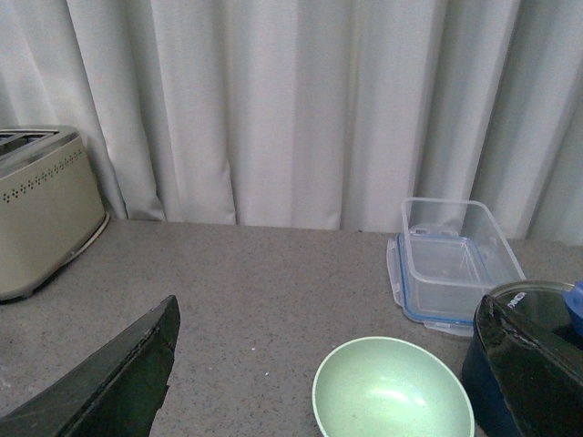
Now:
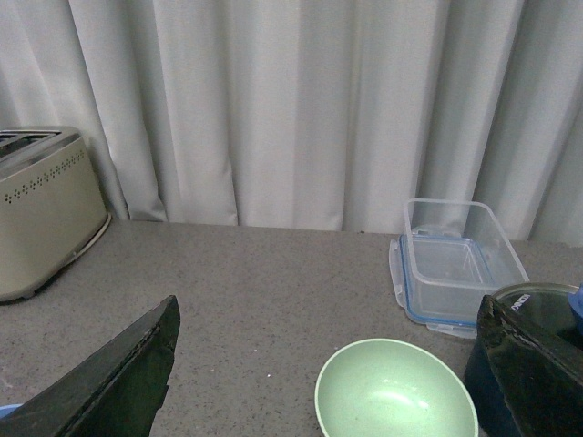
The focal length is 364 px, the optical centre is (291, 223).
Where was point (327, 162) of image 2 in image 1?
[325, 161]
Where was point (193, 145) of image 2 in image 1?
[191, 144]
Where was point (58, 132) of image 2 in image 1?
[56, 131]
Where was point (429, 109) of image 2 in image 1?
[426, 108]
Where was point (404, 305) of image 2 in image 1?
[401, 303]
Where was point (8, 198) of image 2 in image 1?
[6, 198]
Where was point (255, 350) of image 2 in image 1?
[253, 349]
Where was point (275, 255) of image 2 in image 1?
[273, 254]
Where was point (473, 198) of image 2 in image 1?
[470, 197]
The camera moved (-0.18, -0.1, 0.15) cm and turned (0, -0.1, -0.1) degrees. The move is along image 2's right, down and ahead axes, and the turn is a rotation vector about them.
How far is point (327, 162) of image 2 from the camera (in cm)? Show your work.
Same point in image 1: (325, 161)
Lens distortion: small
With the camera's turn undone = (325, 161) rotated by (0, 0.1, 0.1) degrees = (326, 161)
Parallax in x = 326 - 327 = -1 px, too small to triangulate
Depth ~ 57.1 cm
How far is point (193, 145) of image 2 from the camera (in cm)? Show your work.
Same point in image 1: (191, 144)
Lens distortion: small
With the camera's turn undone = (191, 144) rotated by (0, 0.1, 0.1) degrees = (192, 144)
Parallax in x = 192 - 193 = -1 px, too small to triangulate
Depth ~ 57.1 cm
